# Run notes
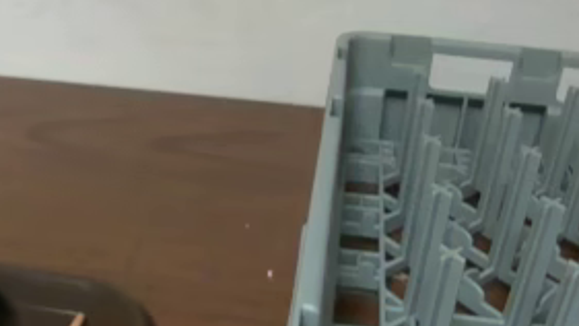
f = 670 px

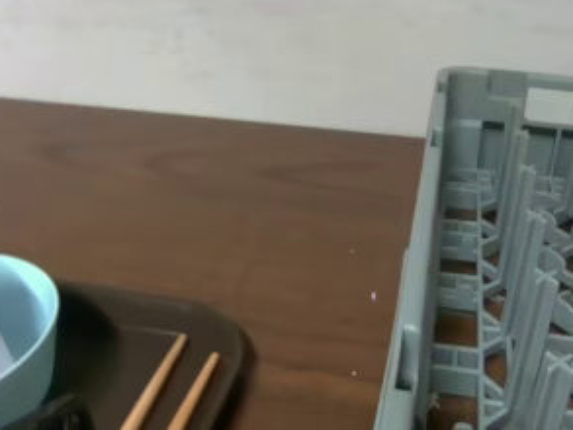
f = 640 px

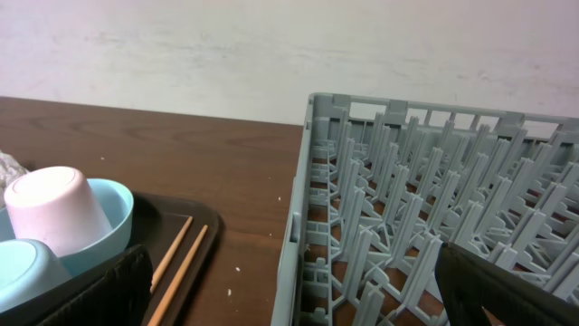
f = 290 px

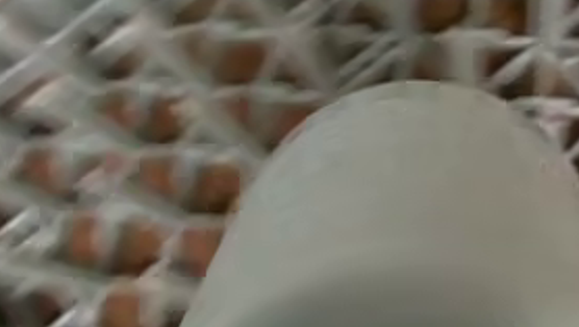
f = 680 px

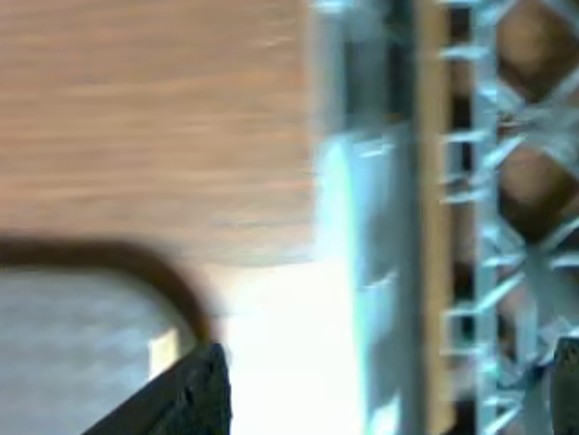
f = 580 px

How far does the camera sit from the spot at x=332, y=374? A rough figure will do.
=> around 262 millimeters
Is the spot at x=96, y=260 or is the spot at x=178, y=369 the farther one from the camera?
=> the spot at x=96, y=260
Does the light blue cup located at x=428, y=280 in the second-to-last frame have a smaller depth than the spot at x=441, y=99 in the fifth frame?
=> yes
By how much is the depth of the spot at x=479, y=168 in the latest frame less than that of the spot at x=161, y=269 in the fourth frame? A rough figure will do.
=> 160 millimeters
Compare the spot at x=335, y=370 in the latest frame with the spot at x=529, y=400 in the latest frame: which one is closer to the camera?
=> the spot at x=529, y=400 in the latest frame
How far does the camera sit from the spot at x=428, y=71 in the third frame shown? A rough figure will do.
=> around 544 millimeters
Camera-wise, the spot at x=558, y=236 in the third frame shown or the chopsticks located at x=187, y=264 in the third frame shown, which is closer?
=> the chopsticks located at x=187, y=264 in the third frame shown
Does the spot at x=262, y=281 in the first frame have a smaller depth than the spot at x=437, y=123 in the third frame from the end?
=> yes
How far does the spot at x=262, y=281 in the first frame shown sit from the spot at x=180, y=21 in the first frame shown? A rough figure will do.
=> around 294 millimeters
